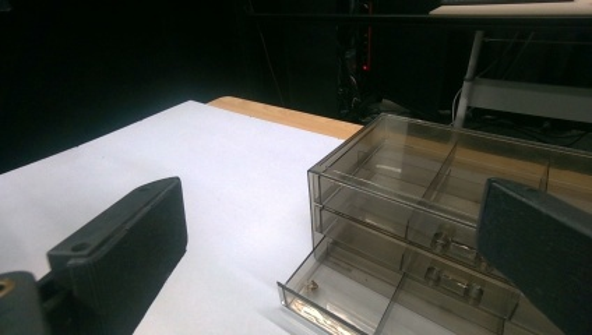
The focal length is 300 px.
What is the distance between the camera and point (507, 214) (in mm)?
76

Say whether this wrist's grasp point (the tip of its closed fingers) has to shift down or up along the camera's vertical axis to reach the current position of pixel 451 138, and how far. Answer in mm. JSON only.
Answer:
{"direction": "up", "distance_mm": 36}

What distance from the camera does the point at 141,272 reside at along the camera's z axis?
6.7 cm

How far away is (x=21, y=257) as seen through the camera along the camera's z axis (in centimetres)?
31.5

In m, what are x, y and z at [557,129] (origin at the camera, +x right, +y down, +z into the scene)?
(1.521, -0.228, 1.738)

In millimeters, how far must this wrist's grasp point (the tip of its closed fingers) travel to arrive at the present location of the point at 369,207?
115

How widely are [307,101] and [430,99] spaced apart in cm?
73.1

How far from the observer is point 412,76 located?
1.85 m

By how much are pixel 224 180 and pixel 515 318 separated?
338 mm

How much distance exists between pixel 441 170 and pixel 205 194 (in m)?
0.28

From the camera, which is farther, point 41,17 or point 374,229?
point 41,17

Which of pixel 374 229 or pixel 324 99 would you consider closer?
pixel 374 229

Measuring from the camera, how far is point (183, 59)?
1.15 meters

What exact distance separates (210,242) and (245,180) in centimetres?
11.4

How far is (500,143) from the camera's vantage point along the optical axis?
26.0 cm

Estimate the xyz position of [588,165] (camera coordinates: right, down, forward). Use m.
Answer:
(0.223, -0.002, 0.229)

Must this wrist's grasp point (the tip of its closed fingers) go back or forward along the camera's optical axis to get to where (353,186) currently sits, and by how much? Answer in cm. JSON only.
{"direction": "forward", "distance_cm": 10.4}

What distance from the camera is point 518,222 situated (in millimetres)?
73

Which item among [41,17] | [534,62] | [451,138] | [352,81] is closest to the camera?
[451,138]

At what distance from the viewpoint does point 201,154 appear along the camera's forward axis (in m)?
0.49

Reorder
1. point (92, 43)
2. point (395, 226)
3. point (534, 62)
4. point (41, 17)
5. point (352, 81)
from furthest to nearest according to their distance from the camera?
point (352, 81) → point (534, 62) → point (92, 43) → point (41, 17) → point (395, 226)

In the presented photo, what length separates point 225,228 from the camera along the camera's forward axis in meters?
0.34

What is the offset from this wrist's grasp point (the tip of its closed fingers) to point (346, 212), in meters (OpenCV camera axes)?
(0.031, 0.026, 0.121)

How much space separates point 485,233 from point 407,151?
0.23 m

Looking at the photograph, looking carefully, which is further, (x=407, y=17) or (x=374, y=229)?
(x=407, y=17)

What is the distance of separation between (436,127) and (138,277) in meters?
0.28

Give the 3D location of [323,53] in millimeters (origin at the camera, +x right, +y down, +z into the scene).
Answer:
(164, -662, 1744)
